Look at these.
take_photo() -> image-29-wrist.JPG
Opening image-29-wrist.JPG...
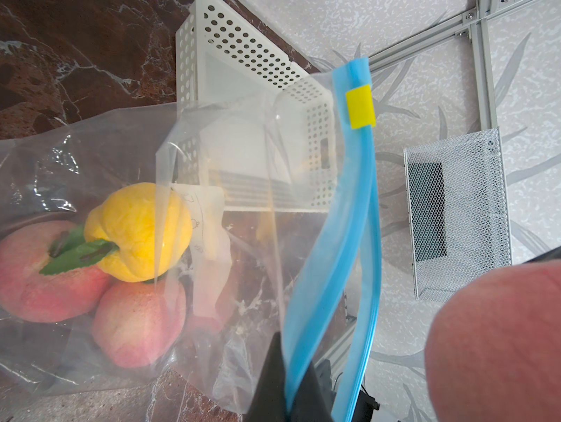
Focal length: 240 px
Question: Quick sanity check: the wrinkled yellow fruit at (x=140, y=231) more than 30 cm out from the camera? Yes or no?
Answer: No

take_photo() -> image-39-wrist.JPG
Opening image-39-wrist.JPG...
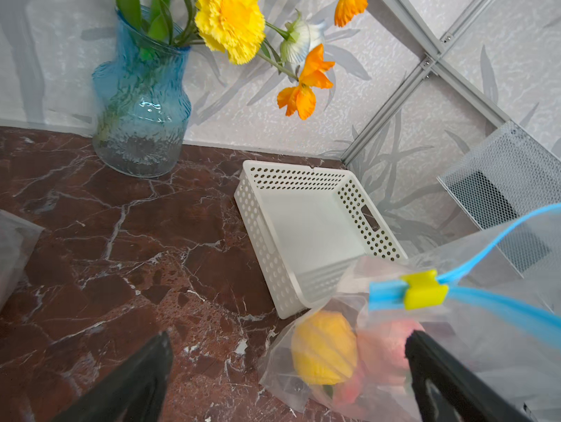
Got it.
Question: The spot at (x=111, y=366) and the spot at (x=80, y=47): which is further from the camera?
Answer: spot at (x=80, y=47)

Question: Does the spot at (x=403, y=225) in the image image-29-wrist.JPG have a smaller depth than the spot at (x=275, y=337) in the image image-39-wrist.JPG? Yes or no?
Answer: No

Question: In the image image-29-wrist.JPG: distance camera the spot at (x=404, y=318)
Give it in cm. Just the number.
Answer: 67.3

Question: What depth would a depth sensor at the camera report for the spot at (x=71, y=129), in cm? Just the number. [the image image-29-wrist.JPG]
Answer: 25.1

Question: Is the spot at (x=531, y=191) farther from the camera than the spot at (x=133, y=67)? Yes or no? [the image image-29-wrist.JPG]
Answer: Yes

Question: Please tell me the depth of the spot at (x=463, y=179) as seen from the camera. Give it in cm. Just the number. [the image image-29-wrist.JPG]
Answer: 54.5

